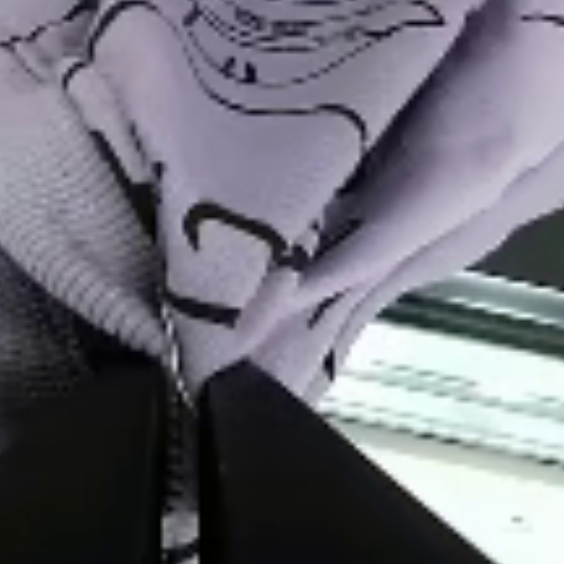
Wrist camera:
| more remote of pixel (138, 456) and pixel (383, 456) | Pixel (383, 456) |
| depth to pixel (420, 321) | 42.8 centimetres |
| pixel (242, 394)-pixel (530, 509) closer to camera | Pixel (242, 394) |
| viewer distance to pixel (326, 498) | 12.0 centimetres |
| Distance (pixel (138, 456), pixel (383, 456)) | 32.5 centimetres |
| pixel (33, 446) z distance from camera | 12.4 centimetres |
